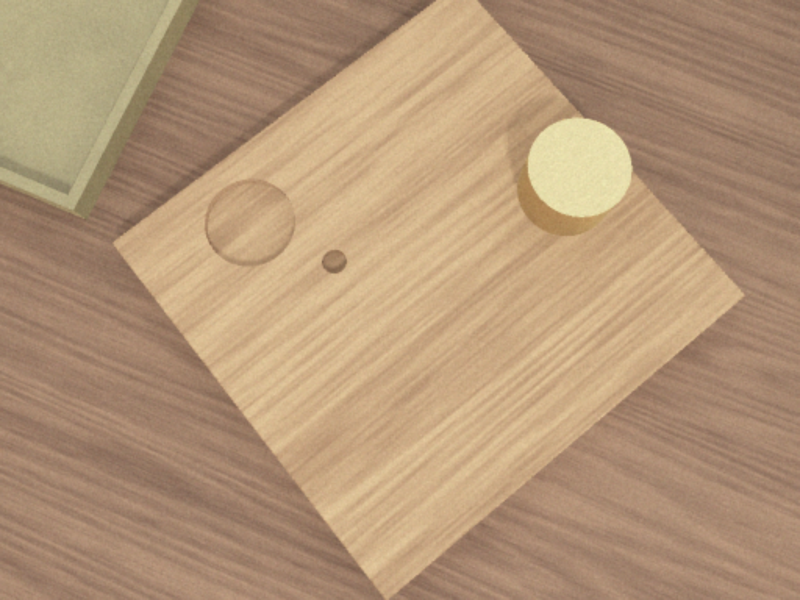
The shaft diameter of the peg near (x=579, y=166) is 3 cm.
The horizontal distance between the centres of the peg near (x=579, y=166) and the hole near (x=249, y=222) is 11 cm.
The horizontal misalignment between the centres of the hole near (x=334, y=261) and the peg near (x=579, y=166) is 9 cm.
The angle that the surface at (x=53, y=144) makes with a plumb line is 90 degrees.
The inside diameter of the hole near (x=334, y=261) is 1 cm.
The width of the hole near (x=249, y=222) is 3 cm.
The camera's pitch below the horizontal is 80 degrees.
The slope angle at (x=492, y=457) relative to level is 0 degrees.
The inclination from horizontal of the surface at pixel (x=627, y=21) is 0 degrees.
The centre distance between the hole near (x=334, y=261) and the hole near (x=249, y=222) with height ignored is 3 cm.
